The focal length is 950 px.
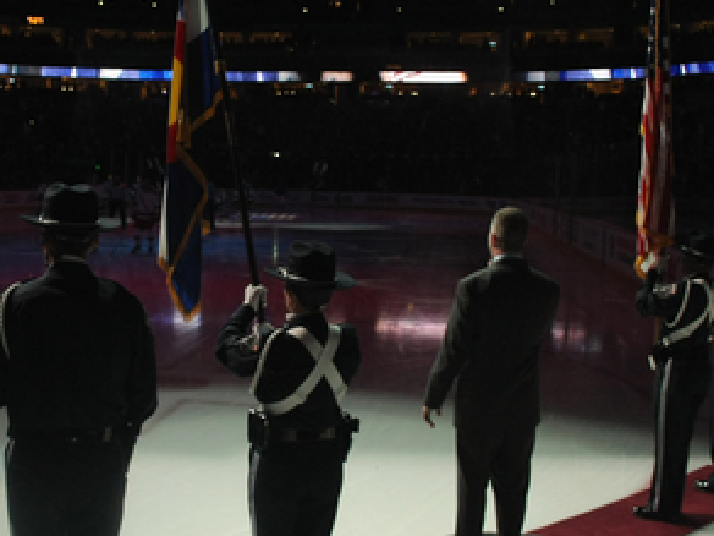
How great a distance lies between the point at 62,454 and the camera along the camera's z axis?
3.38 metres

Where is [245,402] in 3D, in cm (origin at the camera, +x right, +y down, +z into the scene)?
(-101, 121, 851)

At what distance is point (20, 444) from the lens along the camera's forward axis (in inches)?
133

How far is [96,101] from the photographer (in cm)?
4879

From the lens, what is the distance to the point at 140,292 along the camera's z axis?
49.4 feet

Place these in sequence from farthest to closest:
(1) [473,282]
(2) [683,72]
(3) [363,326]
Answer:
(2) [683,72], (3) [363,326], (1) [473,282]

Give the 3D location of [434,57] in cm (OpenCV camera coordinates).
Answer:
(395, -1133, 5273)

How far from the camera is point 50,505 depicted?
3.39 metres

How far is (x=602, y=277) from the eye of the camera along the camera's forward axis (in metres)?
19.3

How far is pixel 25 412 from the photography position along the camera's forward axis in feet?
11.0

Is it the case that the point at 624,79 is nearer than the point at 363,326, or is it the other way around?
the point at 363,326

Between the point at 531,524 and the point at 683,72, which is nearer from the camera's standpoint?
the point at 531,524

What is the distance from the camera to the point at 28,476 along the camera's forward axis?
3.37 metres

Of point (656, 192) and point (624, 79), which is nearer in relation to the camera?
point (656, 192)

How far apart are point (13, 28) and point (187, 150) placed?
50.1 metres

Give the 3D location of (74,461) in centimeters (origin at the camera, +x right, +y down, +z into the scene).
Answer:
(-105, 72, 341)

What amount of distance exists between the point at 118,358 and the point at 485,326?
6.18 feet

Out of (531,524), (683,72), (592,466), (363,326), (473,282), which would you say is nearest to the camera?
(473,282)

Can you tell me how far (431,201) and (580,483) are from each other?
120ft

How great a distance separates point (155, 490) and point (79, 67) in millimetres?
47420

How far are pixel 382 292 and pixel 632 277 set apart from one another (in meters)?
5.42

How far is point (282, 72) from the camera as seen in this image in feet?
171

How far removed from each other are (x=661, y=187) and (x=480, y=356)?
332cm
